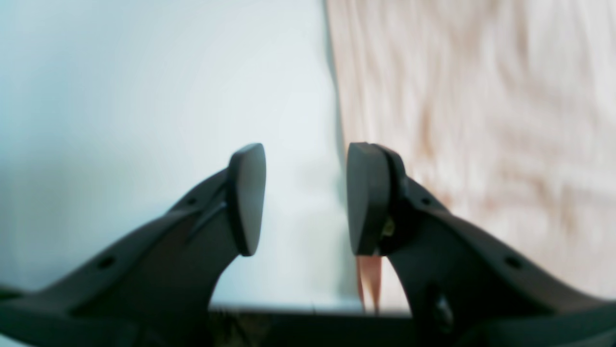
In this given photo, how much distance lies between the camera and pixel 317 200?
20.6cm

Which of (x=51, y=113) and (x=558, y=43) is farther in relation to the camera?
(x=51, y=113)

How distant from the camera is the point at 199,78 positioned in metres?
0.229

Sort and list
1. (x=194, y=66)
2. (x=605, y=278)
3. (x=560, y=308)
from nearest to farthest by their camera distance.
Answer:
(x=560, y=308)
(x=605, y=278)
(x=194, y=66)

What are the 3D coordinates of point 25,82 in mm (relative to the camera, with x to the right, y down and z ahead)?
(-289, -95, 257)

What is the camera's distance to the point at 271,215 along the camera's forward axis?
21.1 cm

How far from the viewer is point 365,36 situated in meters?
0.206

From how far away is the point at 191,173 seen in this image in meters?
0.227

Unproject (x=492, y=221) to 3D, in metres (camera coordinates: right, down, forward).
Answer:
(0.128, 0.032, 0.185)

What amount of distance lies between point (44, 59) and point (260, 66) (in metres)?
0.226

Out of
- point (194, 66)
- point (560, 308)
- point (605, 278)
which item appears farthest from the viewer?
point (194, 66)

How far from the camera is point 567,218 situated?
177mm

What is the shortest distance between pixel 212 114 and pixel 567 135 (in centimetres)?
26.9

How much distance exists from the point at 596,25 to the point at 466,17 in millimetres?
89

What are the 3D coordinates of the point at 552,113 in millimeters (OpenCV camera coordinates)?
(168, -44, 181)

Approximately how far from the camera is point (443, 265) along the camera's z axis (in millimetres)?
68

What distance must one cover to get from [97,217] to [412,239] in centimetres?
27.4

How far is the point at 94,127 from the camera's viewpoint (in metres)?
0.243

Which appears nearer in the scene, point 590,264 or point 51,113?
point 590,264

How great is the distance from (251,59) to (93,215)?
0.658ft

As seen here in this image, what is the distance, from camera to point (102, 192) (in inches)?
9.34

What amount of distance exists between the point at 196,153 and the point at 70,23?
0.190m
